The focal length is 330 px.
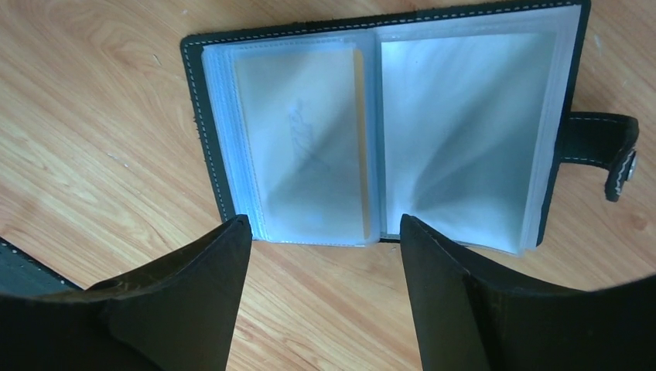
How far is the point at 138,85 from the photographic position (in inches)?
6.33

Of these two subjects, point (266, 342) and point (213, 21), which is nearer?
point (213, 21)

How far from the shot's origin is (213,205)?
0.597 feet

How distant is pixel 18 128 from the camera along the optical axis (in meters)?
0.185

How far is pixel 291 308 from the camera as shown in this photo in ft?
0.669

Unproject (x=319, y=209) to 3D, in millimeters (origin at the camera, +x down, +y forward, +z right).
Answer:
(12, 158, -2)

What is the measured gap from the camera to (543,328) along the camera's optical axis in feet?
0.168

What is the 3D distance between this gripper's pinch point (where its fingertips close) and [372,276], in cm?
5.7

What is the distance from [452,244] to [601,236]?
0.319ft

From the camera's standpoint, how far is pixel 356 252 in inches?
7.01

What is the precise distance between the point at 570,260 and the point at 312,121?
13.8cm

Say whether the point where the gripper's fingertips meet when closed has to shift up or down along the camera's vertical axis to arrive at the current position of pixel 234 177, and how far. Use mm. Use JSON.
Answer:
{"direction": "up", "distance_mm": 21}

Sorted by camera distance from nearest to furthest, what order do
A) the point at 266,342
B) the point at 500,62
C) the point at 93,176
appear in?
the point at 500,62 → the point at 93,176 → the point at 266,342

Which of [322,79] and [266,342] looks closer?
[322,79]

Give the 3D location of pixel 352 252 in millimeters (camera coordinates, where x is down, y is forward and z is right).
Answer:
(37, 178, 15)

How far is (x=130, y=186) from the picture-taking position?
18.8 centimetres

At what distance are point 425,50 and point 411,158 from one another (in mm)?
43

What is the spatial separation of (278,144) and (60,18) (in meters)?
0.119

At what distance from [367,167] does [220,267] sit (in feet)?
0.239

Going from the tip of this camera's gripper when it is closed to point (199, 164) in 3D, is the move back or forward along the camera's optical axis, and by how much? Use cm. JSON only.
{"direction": "forward", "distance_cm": 2.4}

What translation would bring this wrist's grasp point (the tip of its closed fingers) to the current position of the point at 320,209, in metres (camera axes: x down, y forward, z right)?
(-0.006, 0.008, 0.004)

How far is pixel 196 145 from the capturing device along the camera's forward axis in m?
0.169

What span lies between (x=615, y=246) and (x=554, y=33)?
10.5cm

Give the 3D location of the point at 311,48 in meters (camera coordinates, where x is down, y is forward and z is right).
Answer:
(-0.053, 0.129, -0.005)

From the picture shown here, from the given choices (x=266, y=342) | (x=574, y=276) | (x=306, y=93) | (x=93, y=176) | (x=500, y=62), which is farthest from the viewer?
(x=266, y=342)

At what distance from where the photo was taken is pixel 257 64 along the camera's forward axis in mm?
136
